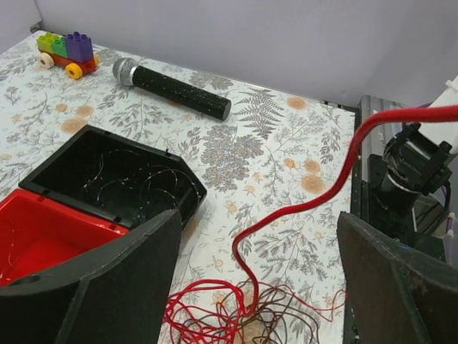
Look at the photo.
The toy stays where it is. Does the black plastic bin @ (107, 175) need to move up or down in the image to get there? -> up
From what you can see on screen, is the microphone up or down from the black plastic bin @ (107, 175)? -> up
